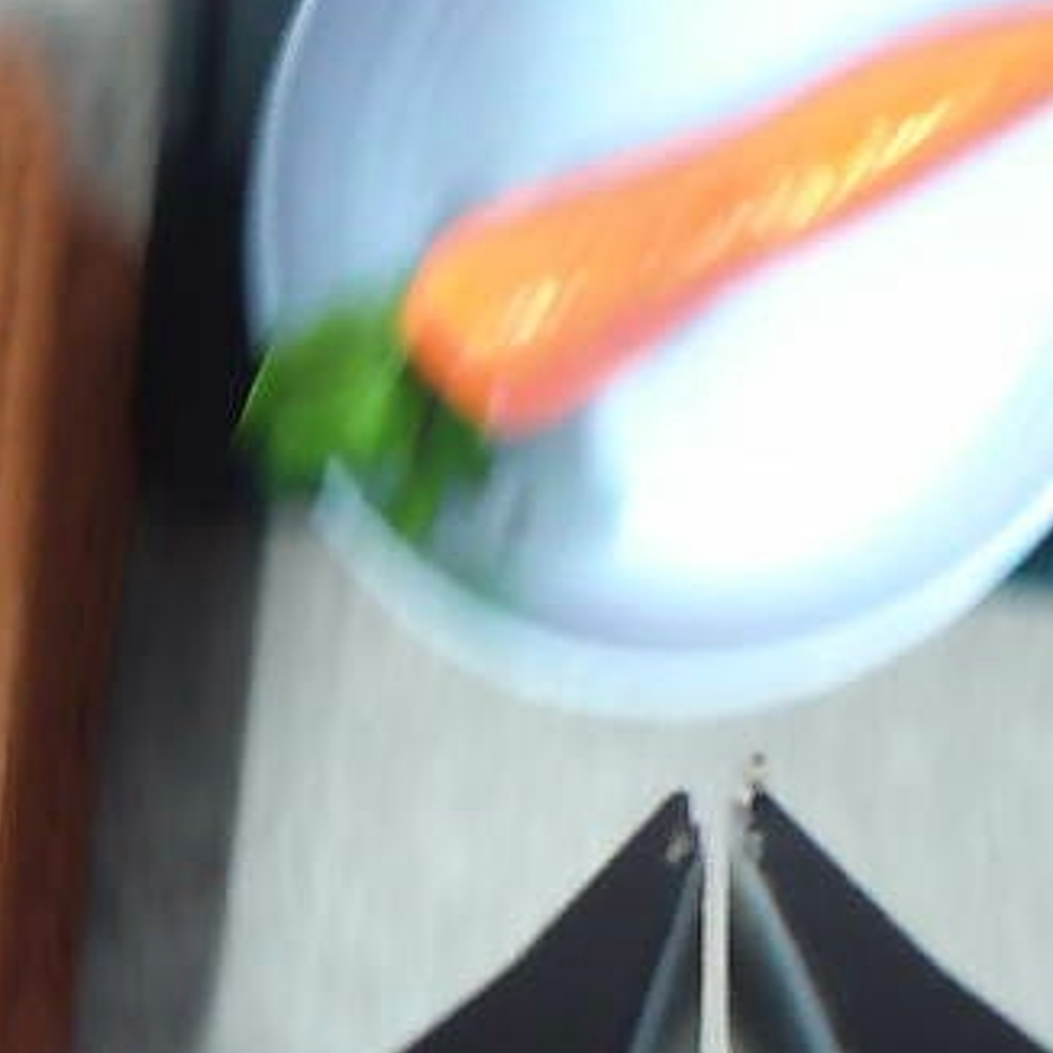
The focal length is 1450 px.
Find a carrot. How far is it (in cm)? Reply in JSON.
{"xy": [557, 279], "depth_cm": 26.7}
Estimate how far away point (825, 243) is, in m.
0.285
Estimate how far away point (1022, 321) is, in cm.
26.8
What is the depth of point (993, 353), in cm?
27.0
